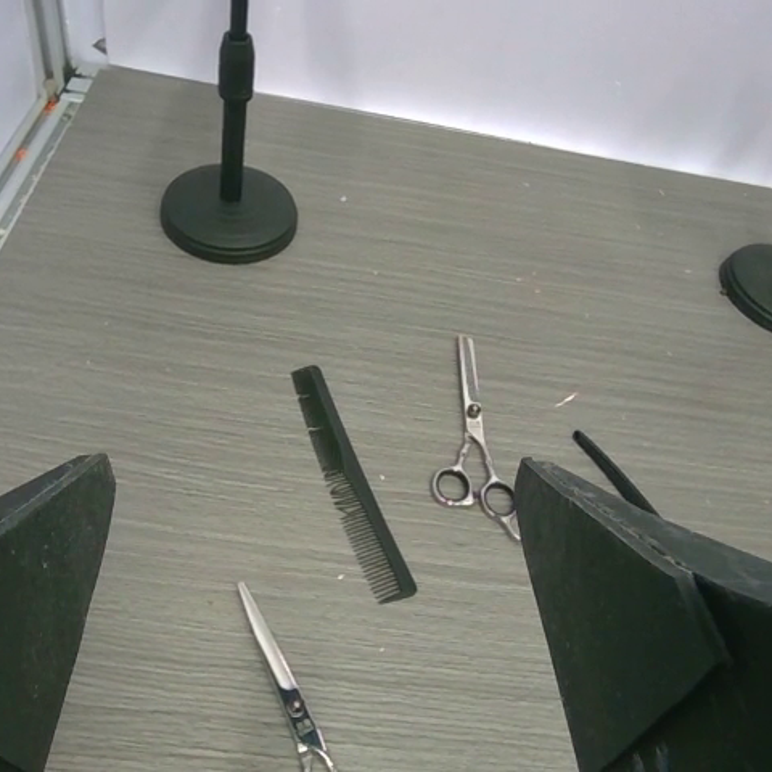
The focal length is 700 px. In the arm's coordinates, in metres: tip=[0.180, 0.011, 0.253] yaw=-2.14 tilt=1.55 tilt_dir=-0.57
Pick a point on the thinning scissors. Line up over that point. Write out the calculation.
Thinning scissors: pixel (307, 735)
Going straight down, the gripper lands at: (246, 737)
Offset right in the image: about 0.030 m
Offset up in the image: about 0.001 m
Image right, in the arm's axes = (cos(yaw), sin(yaw)) = (cos(-2.14), sin(-2.14)) = (-0.539, -0.842)
Image up, in the arm's axes = (-sin(yaw), cos(yaw)) = (0.842, -0.539)
Move = offset right * image right + offset up * image up = 0.030 * (-0.539, -0.842) + 0.001 * (0.842, -0.539) = (-0.015, -0.026) m
Target = tip + move = (0.180, 0.011) + (-0.015, -0.026) = (0.165, -0.015) m
Length of the move = sqrt((-0.015)^2 + (-0.026)^2) = 0.030 m
Lined up before moving (within 0.02 m)? 0.030 >= 0.02, so no
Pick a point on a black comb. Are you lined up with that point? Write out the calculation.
Black comb: pixel (346, 478)
Going straight down, the gripper lands at: (246, 737)
Offset right in the image: about 0.052 m
Offset up in the image: about 0.150 m
Image right, in the arm's axes = (cos(yaw), sin(yaw)) = (cos(-2.14), sin(-2.14)) = (-0.539, -0.842)
Image up, in the arm's axes = (-sin(yaw), cos(yaw)) = (0.842, -0.539)
Move = offset right * image right + offset up * image up = 0.052 * (-0.539, -0.842) + 0.150 * (0.842, -0.539) = (0.098, -0.125) m
Target = tip + move = (0.180, 0.011) + (0.098, -0.125) = (0.278, -0.114) m
Length of the move = sqrt(0.098^2 + (-0.125)^2) = 0.159 m
Lined up (within 0.02 m)? 0.159 >= 0.02, so no
